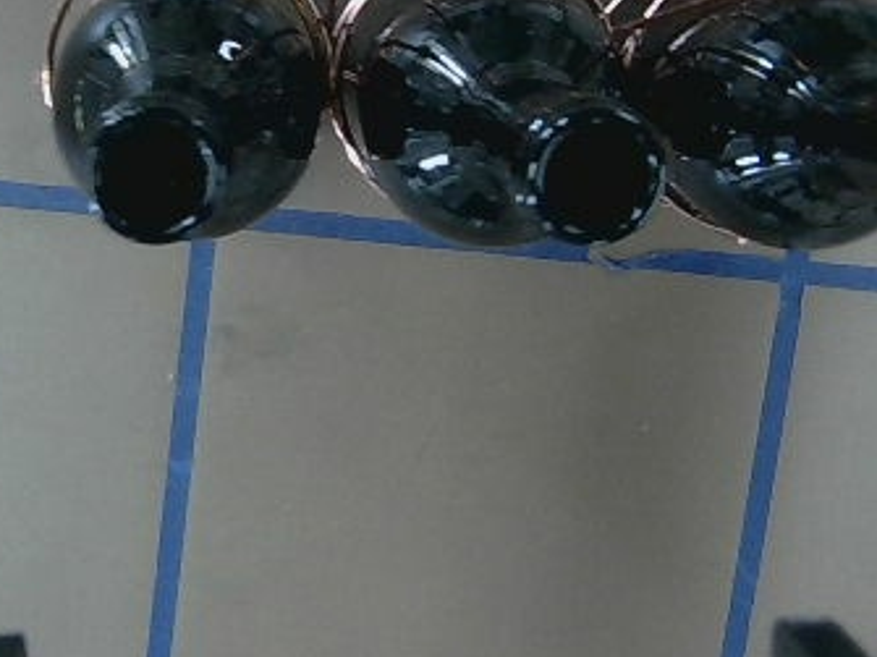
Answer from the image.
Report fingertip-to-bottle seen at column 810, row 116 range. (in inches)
about 7.6 inches

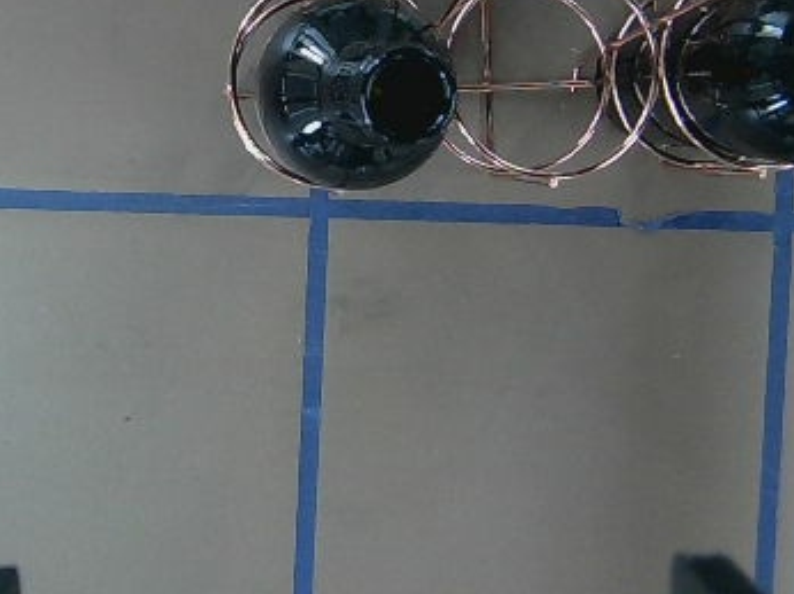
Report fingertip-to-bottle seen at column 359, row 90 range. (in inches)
about 6.0 inches

